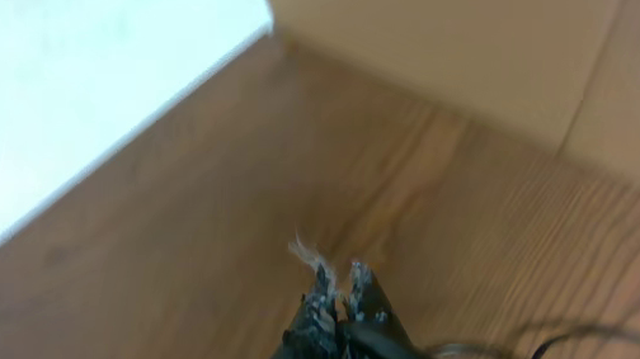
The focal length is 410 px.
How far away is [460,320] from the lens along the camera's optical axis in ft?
1.030

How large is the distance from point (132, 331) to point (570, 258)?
374mm

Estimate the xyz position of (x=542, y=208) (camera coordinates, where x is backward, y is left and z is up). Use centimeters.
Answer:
(-34.8, -19.2, -2.5)

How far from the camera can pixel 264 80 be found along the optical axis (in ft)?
1.724

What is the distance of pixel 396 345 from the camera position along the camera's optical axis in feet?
0.203

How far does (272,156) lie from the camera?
17.77 inches

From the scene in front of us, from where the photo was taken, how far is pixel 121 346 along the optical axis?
36.7cm

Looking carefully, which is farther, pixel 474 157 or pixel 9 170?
pixel 9 170

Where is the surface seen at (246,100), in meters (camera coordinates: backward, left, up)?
(-0.512, 0.090, 0.098)

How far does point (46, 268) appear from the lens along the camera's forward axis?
0.432 metres

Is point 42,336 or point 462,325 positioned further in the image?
point 42,336

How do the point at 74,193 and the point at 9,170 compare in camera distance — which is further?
the point at 74,193

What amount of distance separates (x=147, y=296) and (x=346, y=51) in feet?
1.154

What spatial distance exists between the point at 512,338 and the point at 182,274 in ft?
0.941

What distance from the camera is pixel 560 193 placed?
1.156 ft

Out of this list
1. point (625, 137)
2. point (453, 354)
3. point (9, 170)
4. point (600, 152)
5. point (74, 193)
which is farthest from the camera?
point (74, 193)

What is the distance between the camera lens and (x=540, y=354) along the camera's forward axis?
0.947 ft

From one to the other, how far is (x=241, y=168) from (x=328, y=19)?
21.0cm

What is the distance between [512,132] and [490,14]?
0.399 ft

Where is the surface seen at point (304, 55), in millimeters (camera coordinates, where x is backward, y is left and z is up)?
(-540, 20, 165)

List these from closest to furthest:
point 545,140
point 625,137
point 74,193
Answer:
point 625,137 → point 545,140 → point 74,193

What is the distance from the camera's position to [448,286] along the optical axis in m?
0.330

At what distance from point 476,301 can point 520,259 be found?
0.168 feet
